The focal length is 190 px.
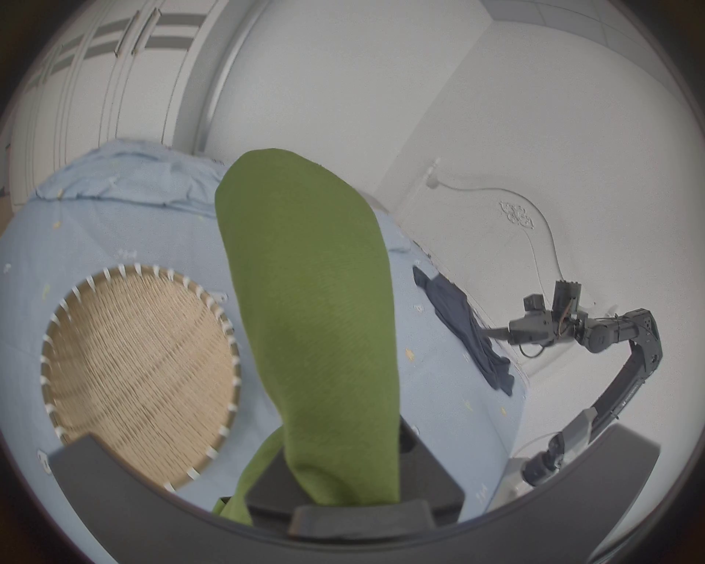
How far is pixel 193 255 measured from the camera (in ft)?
1.103

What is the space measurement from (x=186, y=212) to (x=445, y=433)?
85.1 cm

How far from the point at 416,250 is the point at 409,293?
20.45 inches

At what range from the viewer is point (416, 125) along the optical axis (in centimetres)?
139.7

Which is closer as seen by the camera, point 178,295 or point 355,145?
point 178,295

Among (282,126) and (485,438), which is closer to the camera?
(485,438)

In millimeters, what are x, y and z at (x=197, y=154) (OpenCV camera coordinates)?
(-1078, -894, 934)

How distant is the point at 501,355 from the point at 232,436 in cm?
102.4

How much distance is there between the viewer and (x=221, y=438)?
126mm

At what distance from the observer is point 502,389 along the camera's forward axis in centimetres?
54.7

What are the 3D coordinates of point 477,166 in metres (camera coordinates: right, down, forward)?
(0.804, -0.743, 0.969)

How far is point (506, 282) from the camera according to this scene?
2.745 feet

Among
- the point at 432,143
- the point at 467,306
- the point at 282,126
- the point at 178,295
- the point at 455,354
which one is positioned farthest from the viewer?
the point at 432,143

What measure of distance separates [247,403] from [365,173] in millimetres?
1861

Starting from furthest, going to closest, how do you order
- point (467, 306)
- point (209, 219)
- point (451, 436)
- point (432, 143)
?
point (432, 143) → point (467, 306) → point (209, 219) → point (451, 436)

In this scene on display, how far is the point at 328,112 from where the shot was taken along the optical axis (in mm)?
1124

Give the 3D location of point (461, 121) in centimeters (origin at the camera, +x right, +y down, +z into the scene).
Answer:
(81.8, -121.1, 103.9)

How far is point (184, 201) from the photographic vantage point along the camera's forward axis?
0.399 meters

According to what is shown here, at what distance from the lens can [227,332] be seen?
0.210 m

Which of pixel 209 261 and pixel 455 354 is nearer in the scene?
pixel 209 261

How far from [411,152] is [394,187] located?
347 millimetres

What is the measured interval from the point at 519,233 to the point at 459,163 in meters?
0.646

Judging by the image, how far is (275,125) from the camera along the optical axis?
3.467 feet
